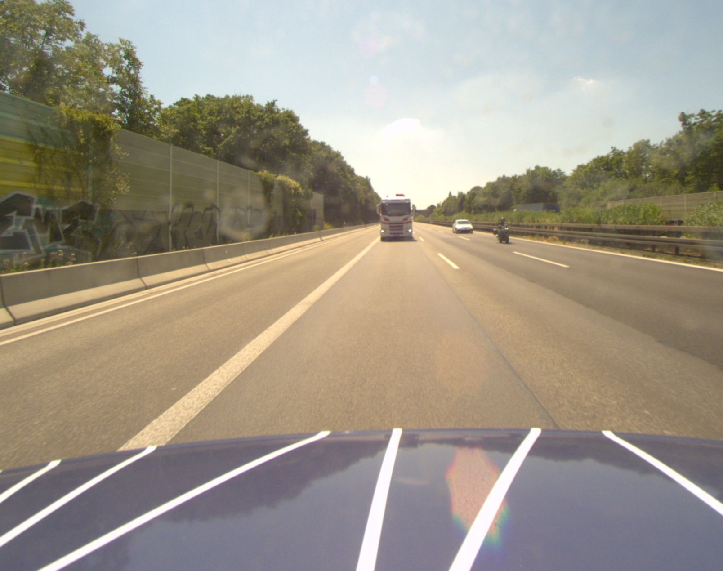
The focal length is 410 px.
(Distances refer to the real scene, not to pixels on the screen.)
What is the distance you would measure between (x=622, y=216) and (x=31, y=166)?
68.6 ft

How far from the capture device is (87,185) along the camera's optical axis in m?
11.8

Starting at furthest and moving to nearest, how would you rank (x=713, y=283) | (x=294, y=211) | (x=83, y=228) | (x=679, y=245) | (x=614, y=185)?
1. (x=614, y=185)
2. (x=294, y=211)
3. (x=679, y=245)
4. (x=83, y=228)
5. (x=713, y=283)

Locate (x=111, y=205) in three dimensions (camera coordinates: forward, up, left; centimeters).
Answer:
(1269, 244, 735)

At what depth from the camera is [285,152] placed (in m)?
36.5

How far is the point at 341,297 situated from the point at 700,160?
5725 centimetres

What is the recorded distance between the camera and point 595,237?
746 inches

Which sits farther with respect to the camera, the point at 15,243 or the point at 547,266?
the point at 547,266

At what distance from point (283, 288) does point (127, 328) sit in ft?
12.9

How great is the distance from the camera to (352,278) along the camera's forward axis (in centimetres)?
1219

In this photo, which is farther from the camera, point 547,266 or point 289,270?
point 289,270

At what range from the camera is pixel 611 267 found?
12.6m

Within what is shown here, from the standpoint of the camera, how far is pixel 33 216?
1037 cm

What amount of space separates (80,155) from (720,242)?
19.7 m

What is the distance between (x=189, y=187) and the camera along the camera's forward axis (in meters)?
17.2

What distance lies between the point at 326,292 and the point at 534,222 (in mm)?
23062

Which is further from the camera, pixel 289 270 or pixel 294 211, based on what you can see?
pixel 294 211

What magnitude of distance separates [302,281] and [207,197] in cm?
921

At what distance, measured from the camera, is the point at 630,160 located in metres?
69.5

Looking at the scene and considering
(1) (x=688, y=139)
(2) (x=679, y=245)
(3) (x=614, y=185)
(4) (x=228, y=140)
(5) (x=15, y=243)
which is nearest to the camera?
(5) (x=15, y=243)

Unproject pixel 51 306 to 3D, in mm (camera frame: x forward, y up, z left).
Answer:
(8377, -308, 5748)

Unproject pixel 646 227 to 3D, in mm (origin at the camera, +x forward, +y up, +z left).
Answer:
(14904, 2237, -11198)

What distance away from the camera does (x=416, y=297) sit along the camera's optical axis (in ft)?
29.4
